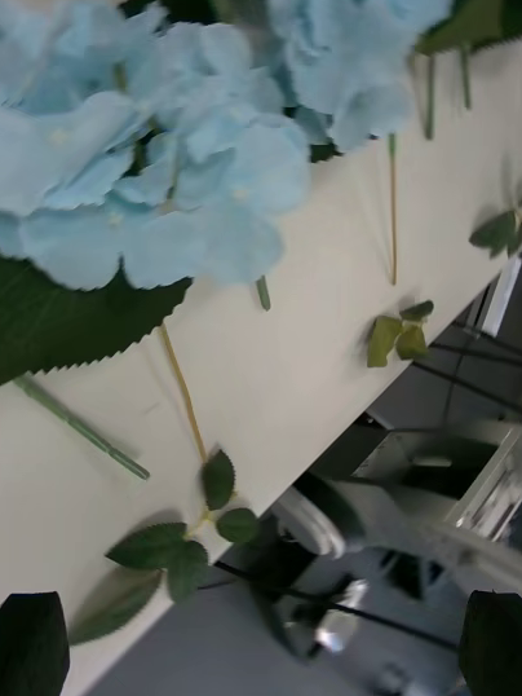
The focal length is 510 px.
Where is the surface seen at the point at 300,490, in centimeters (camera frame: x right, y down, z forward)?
(5.2, 18.9, 66.5)

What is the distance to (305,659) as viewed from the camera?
5.668 ft

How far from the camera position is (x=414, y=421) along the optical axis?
2161 mm

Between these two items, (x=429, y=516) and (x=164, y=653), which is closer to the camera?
(x=429, y=516)

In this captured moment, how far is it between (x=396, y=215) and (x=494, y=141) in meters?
0.175

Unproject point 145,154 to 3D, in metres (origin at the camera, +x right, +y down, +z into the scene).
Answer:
(-0.052, -0.087, 0.229)

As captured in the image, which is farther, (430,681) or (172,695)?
(430,681)

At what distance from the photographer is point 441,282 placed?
1.686ft

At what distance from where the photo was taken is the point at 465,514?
47.8 centimetres

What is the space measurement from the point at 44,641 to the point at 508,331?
2.778 meters

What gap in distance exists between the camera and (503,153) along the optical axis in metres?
0.530

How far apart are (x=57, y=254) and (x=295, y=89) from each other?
0.140 meters

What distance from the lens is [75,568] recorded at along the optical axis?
0.307 metres

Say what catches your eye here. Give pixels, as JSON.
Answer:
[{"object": "blue flower", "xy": [129, 150]}]

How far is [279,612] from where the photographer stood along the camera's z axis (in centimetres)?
158.5

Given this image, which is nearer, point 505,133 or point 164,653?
point 505,133

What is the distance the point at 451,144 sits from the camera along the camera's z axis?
0.459 meters

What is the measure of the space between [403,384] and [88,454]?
6.099 feet
